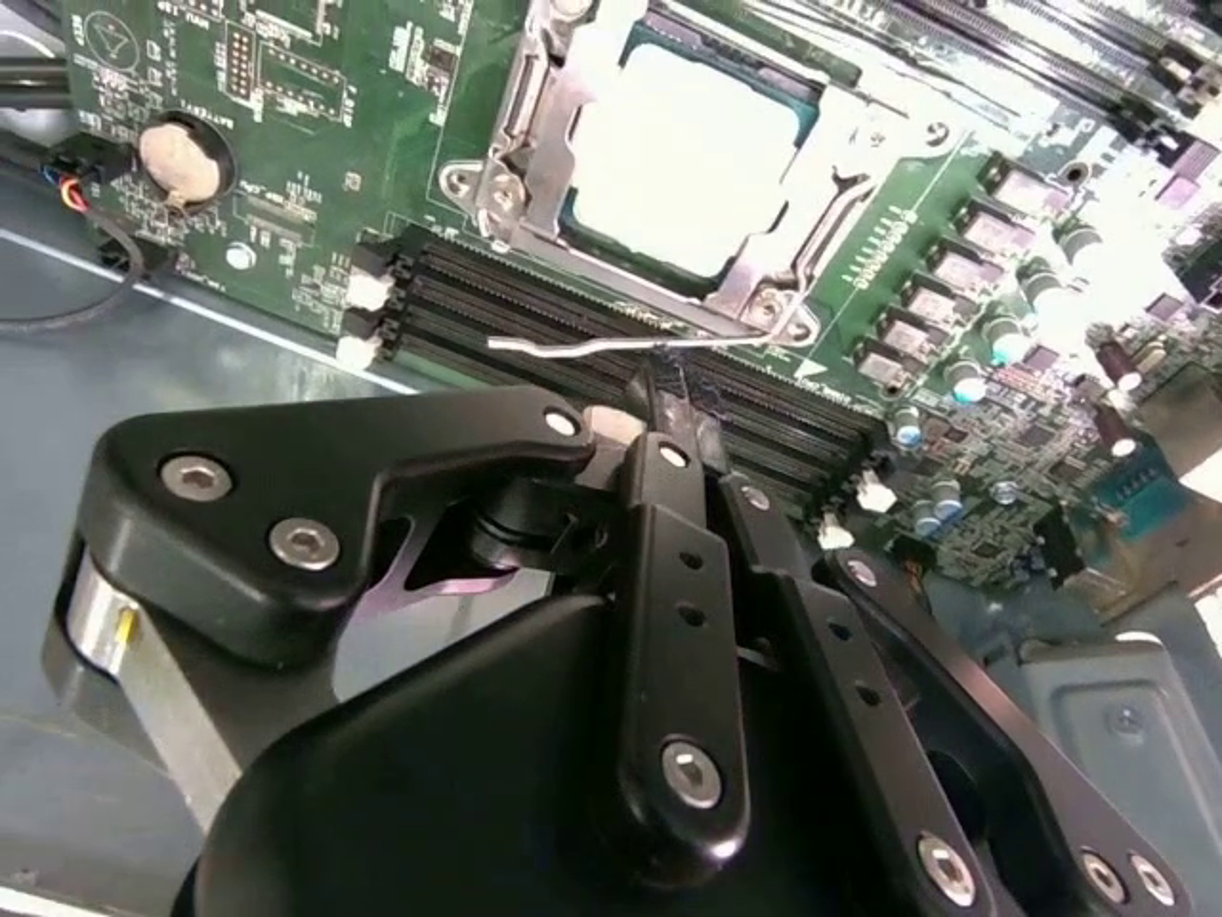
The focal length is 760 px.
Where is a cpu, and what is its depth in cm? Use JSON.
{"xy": [678, 155], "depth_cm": 16.4}
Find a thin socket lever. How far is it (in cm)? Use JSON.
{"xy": [575, 348], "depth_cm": 20.7}
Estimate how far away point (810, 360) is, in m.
0.204
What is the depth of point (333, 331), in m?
0.221
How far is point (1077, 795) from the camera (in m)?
0.086
